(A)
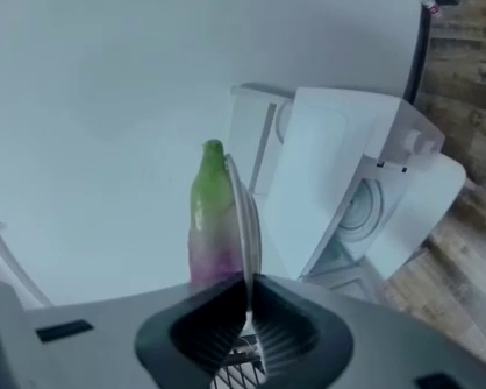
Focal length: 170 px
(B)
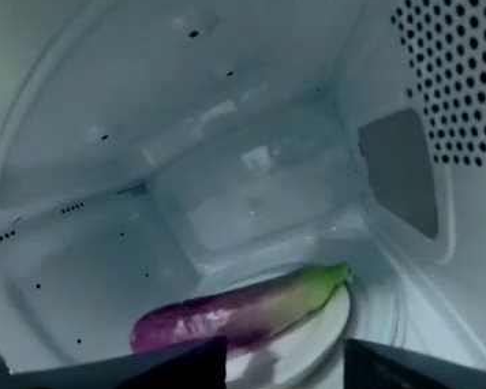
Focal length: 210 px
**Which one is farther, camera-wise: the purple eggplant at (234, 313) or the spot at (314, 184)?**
The spot at (314, 184)

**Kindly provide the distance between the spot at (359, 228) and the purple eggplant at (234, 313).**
Around 179 millimetres

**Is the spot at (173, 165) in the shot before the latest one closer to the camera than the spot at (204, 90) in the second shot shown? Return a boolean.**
False

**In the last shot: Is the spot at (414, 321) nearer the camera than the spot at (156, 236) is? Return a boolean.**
True

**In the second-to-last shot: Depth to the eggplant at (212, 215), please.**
Around 108 millimetres

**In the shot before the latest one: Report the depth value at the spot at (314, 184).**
Around 353 millimetres

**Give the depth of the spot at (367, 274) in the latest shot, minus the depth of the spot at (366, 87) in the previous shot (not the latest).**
-353 millimetres

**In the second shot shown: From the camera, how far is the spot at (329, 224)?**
Around 245 millimetres

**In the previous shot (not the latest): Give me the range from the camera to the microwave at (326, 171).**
Around 319 millimetres

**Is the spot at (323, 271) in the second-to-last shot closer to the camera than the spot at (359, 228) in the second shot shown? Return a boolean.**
False

